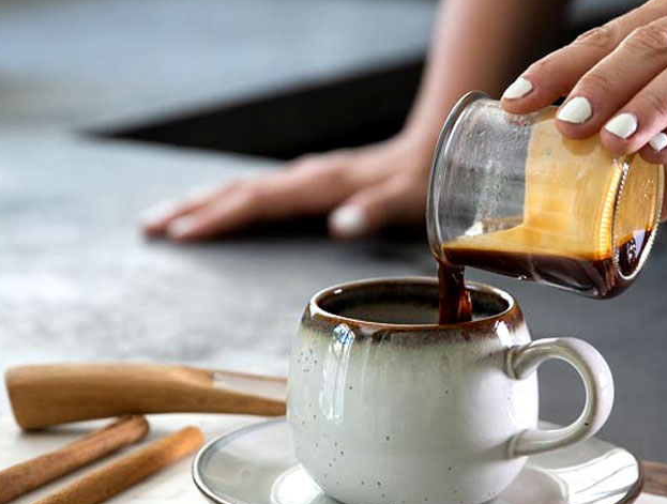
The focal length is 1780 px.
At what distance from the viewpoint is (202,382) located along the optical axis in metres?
1.00

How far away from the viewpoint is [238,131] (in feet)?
6.62

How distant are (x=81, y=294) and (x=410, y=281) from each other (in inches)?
19.9

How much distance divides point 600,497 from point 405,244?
694mm

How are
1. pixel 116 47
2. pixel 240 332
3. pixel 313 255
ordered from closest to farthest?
pixel 240 332, pixel 313 255, pixel 116 47

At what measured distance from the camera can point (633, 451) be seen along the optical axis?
0.98 meters

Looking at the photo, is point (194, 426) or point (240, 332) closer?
point (194, 426)

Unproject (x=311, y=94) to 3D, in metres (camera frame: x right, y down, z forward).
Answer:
(-0.03, -0.18, 2.07)

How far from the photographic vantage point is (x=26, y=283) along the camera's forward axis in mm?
1329

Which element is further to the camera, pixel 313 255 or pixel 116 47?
pixel 116 47

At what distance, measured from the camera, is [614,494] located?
814mm

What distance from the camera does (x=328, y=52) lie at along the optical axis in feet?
7.32

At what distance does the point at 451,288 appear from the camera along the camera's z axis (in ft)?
2.66

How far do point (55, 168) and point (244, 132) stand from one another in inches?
13.8

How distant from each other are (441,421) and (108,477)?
189 mm

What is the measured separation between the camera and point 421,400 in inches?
30.6

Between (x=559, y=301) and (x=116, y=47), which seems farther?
(x=116, y=47)

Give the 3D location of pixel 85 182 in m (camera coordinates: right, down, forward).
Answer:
(-0.23, -0.07, 1.67)

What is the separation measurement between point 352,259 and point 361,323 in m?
0.65

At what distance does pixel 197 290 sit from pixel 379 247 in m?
0.20

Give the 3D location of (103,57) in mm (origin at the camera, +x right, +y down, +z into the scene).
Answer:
(-290, -245, 2234)

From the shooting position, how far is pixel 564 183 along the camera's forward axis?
0.77 m

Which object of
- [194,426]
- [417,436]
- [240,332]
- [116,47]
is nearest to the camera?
[417,436]
